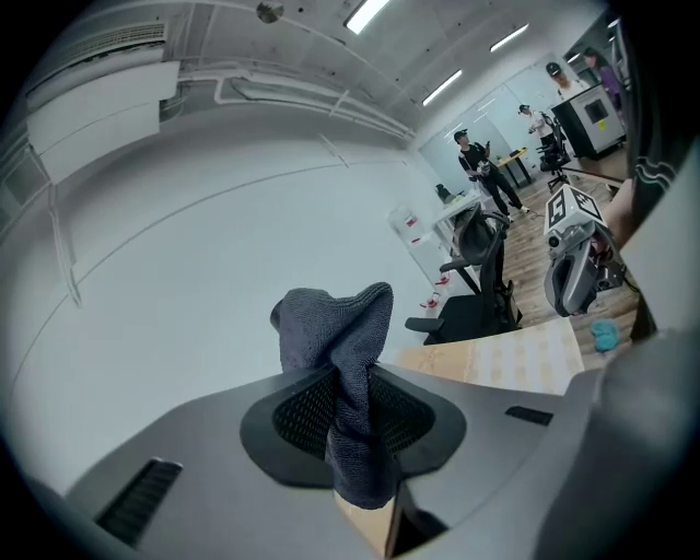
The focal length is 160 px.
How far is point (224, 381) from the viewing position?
1.913 ft

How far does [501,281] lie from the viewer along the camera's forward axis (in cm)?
71.6

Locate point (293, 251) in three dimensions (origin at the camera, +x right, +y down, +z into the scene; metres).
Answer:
(-0.357, -0.196, 1.030)

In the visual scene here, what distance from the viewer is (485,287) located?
0.496 metres

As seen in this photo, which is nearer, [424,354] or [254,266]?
[424,354]

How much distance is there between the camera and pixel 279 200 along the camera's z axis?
43.26 inches

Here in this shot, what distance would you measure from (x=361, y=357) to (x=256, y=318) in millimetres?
842

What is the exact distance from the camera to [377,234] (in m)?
1.610

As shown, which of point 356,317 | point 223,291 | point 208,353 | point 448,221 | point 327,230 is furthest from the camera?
point 448,221

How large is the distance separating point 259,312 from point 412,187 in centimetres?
335.1

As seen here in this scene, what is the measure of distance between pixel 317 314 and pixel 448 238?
10.442ft

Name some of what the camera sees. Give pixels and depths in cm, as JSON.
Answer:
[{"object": "cloth", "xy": [341, 334], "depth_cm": 10.0}]

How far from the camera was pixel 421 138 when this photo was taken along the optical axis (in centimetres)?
355.4

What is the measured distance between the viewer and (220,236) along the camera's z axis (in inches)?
31.15

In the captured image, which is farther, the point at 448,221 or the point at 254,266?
the point at 448,221

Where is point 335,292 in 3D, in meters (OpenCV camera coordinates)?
(-0.090, 0.077, 1.094)

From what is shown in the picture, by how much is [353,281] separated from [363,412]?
1.130 m

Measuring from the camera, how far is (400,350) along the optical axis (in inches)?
29.48
